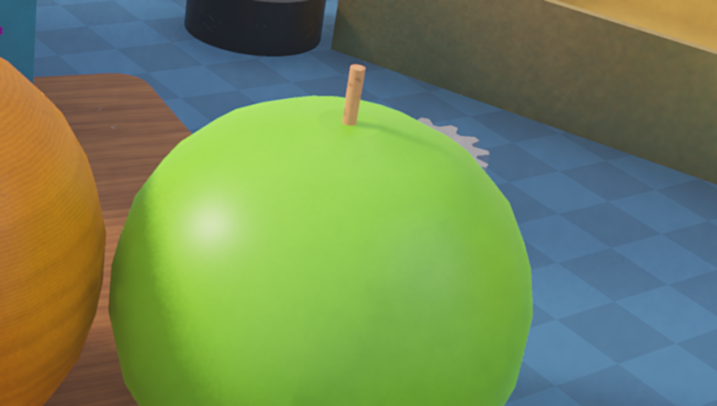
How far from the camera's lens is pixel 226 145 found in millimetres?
228

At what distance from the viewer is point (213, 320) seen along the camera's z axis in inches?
8.42

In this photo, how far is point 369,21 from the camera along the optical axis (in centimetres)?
45.4

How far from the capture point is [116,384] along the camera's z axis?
275mm

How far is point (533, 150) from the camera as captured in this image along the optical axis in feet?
1.358

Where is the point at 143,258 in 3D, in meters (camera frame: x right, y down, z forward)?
(-0.036, 0.009, 0.225)

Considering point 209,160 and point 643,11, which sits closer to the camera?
point 209,160

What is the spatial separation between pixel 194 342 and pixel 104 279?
0.326 ft

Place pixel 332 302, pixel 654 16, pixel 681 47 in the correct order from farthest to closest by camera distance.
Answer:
1. pixel 654 16
2. pixel 681 47
3. pixel 332 302

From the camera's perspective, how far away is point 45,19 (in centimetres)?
45.1

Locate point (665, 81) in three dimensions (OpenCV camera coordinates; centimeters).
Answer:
(9.2, -3.6, 40.8)

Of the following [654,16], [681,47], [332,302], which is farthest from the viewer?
[654,16]

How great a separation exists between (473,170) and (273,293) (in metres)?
0.046

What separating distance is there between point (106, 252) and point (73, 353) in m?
0.091

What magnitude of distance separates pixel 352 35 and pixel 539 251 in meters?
0.134

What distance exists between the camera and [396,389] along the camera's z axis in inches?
8.44

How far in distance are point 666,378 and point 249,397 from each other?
0.425ft

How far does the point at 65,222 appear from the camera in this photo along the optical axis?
0.719ft

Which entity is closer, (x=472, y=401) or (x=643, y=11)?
(x=472, y=401)

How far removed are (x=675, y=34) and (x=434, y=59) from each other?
12.8 centimetres

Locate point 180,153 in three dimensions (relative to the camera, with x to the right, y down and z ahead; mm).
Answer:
(-31, -9, 236)

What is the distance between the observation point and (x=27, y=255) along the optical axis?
0.691 feet
